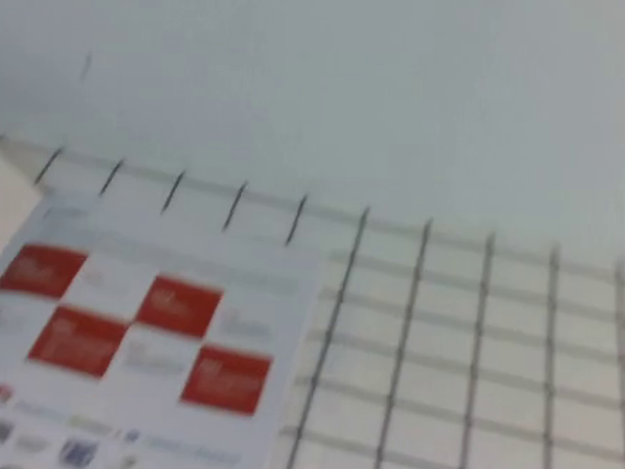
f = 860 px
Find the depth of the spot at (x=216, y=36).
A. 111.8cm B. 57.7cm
B
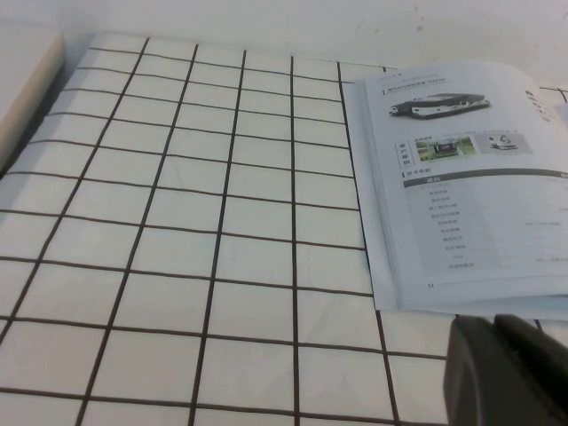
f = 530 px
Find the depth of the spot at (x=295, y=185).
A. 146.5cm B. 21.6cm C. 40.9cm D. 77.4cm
C
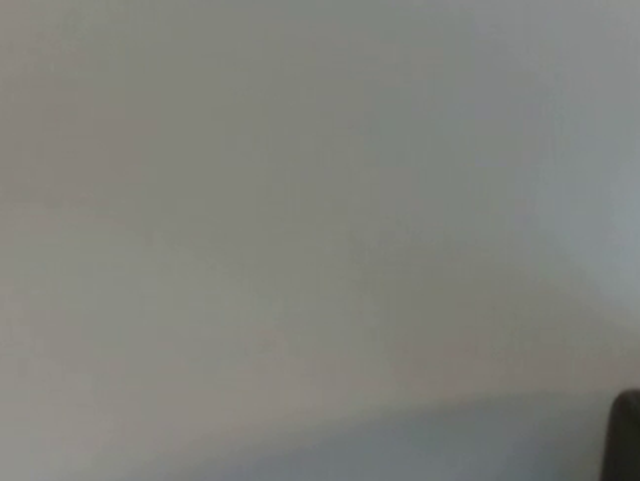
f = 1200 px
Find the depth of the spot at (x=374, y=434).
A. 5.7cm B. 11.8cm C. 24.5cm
B
